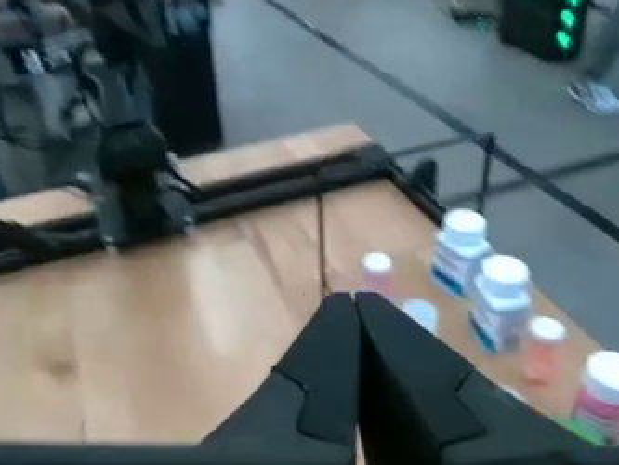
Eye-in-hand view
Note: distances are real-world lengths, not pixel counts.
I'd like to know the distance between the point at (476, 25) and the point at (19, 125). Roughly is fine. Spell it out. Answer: three hundred twenty-four centimetres
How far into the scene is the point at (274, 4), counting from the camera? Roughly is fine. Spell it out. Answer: four hundred fifty-two centimetres
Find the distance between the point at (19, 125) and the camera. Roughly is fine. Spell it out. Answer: two hundred twenty-five centimetres
